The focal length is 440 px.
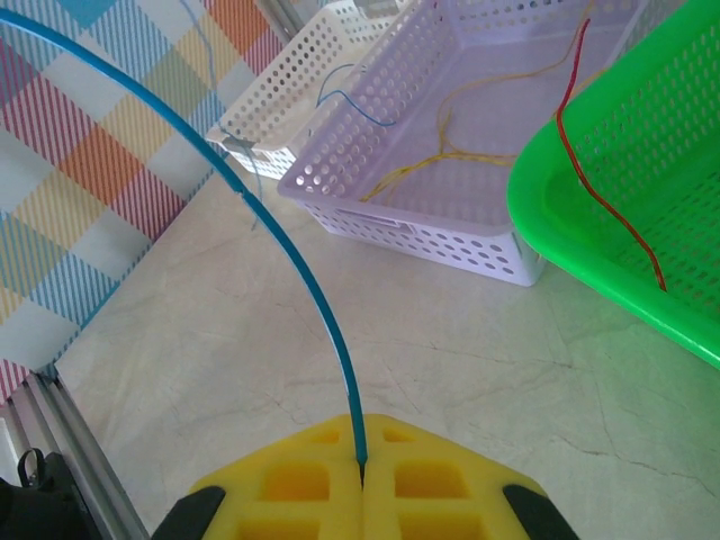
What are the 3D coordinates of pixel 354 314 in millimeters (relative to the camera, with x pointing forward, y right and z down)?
(402, 0, 39)

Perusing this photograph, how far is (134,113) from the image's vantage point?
682mm

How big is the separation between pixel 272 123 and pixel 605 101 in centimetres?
50.4

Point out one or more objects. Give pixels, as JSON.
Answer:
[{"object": "yellow cable", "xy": [450, 153]}, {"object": "blue cable", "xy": [303, 270]}, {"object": "red cable", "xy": [609, 208]}]

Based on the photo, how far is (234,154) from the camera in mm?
609

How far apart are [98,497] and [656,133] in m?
0.571

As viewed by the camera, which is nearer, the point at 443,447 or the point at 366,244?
the point at 443,447

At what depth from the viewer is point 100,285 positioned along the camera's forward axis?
27.69 inches

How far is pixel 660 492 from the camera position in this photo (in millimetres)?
227

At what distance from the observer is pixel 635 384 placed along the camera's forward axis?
260 millimetres

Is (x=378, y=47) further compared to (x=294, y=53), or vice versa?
(x=294, y=53)

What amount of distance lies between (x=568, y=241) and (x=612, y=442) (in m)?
0.121

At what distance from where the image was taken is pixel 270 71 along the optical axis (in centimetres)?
64.6

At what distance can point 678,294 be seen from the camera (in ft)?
0.887

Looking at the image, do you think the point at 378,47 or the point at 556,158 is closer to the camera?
the point at 556,158

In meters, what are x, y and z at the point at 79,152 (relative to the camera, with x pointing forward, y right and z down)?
(0.641, -0.403, -0.175)

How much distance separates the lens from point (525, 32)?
0.499 meters

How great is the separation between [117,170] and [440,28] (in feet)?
1.691
